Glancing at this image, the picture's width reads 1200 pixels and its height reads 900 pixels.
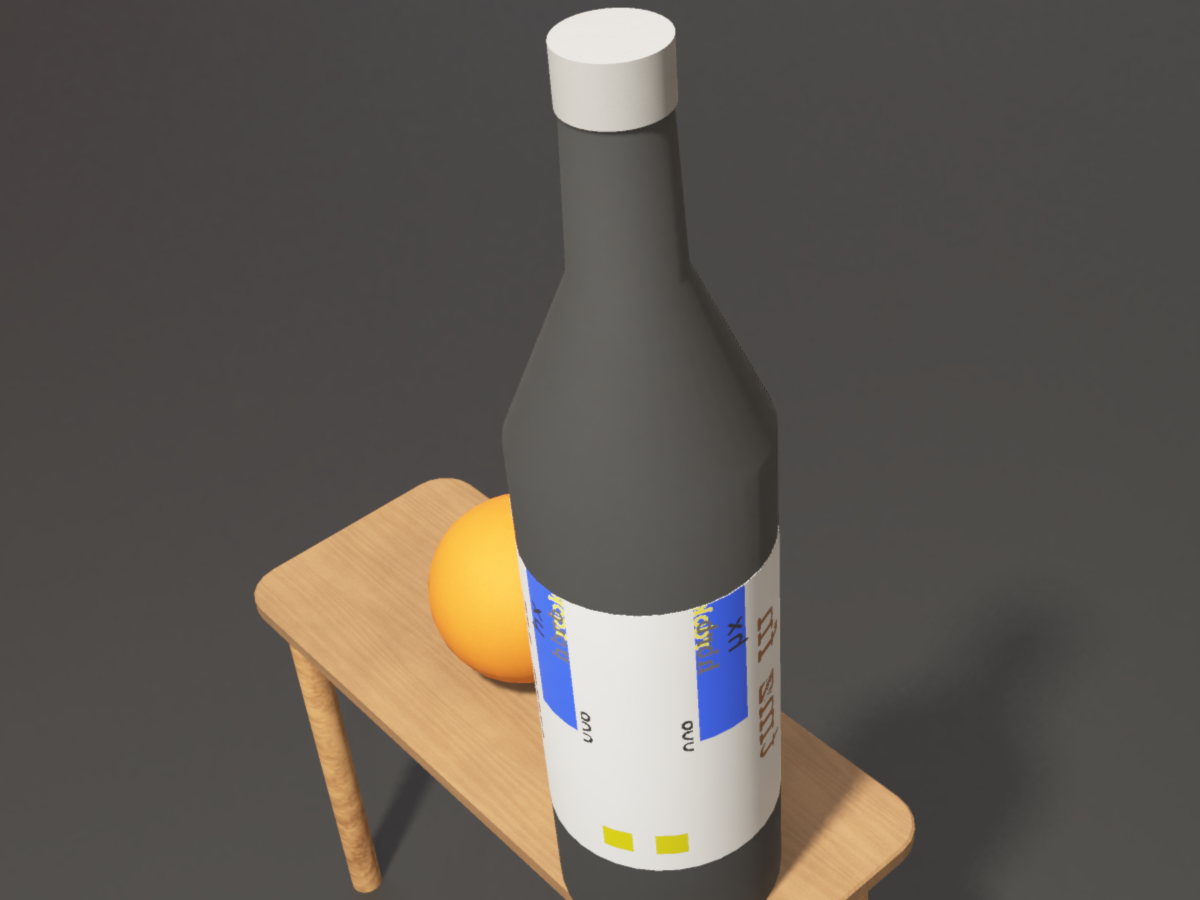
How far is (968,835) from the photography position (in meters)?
0.80

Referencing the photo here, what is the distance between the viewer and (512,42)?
151.6 centimetres

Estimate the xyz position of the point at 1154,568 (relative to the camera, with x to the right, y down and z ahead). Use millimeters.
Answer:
(306, 65, 926)

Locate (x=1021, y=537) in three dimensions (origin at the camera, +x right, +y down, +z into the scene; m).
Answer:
(0.240, 0.050, 0.954)

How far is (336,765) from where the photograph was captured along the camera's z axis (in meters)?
0.74

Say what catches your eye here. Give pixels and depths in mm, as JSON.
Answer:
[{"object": "bottle", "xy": [645, 510], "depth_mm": 432}]

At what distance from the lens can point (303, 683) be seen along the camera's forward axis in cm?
70.7

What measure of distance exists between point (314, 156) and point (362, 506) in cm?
45.8

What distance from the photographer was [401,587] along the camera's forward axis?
2.271 ft

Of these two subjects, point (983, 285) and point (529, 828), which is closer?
point (529, 828)

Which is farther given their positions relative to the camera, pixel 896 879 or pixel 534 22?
pixel 534 22

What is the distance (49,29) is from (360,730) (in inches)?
39.62

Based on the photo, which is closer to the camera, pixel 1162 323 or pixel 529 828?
pixel 529 828

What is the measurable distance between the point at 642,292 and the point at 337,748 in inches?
14.95

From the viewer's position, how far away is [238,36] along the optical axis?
156.9 centimetres

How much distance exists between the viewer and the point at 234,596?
963 millimetres

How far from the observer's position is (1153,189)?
1.24 metres

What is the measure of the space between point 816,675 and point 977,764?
0.10 metres
